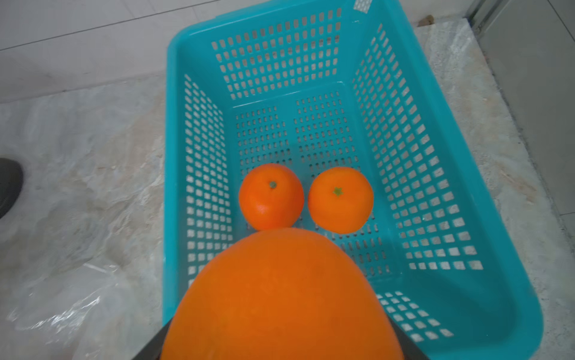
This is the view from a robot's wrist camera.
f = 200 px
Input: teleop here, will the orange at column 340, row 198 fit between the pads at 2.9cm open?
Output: No
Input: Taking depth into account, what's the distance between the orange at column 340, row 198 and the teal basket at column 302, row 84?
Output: Approx. 19.9cm
